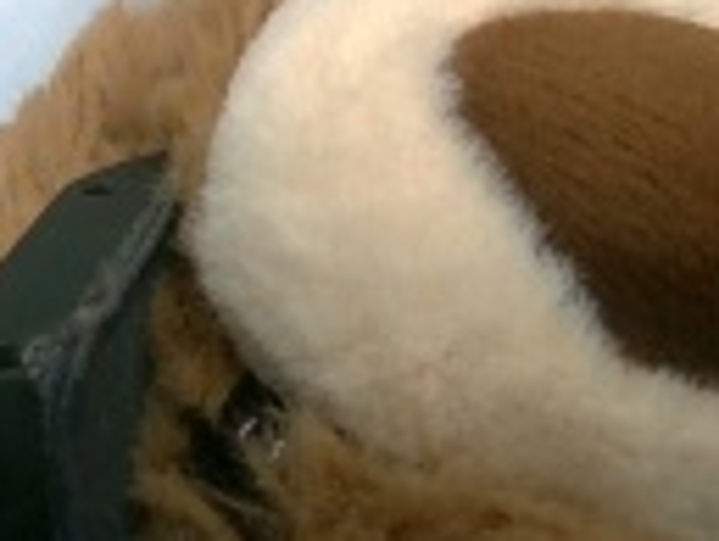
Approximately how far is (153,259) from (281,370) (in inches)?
0.50

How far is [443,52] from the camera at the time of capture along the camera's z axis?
0.091 m

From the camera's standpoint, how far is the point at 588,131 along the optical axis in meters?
0.086

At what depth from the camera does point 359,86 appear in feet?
0.296

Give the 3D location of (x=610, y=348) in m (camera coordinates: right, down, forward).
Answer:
(0.017, 0.005, 0.082)

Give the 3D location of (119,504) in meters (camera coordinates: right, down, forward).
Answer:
(-0.016, 0.015, 0.083)

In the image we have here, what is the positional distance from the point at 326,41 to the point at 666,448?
0.039 meters

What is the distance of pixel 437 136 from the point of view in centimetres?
8.7

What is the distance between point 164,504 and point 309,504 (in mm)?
10

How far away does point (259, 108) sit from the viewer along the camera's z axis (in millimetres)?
92

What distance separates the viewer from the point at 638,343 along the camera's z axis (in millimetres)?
82

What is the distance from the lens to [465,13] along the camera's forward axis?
0.093m

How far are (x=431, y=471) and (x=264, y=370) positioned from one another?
0.014m

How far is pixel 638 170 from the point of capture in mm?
84

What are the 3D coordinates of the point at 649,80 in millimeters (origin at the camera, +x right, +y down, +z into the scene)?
(22, -14, 87)

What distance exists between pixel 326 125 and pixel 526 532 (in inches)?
1.27

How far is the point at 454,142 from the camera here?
0.285ft
